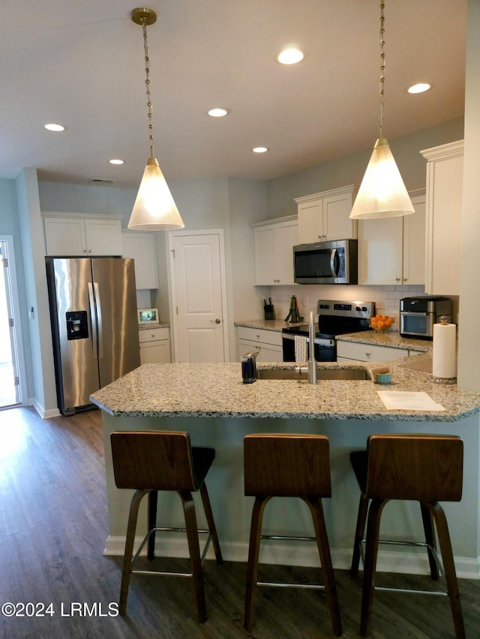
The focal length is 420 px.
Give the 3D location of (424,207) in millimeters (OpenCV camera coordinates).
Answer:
(1537, -939, 3480)

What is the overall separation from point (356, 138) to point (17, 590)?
4.11m

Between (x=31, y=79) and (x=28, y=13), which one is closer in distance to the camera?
(x=28, y=13)

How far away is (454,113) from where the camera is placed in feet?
10.8

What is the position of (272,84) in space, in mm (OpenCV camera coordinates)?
(207, -1493, 2645)

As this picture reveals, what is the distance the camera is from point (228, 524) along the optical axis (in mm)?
2236

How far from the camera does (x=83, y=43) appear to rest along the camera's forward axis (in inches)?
83.6

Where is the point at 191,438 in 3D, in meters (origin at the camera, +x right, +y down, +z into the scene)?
(-0.26, 0.64, 2.23)

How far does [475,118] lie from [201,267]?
372 cm

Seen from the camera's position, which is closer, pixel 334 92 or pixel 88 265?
pixel 334 92

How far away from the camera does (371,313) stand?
13.9 ft

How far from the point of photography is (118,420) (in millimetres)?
2271

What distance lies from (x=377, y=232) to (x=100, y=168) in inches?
116

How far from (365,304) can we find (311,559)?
2708 millimetres

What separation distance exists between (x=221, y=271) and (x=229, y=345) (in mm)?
936

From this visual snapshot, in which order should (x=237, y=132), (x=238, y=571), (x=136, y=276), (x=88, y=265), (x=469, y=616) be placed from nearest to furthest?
(x=469, y=616) → (x=238, y=571) → (x=237, y=132) → (x=88, y=265) → (x=136, y=276)

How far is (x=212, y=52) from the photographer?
2.25m

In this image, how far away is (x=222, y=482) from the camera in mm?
2217

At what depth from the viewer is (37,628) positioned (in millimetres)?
1858

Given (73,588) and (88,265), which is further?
(88,265)

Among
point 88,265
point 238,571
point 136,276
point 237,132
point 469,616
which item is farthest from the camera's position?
point 136,276

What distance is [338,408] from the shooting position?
1.78 metres

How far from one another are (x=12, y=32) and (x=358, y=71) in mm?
1890
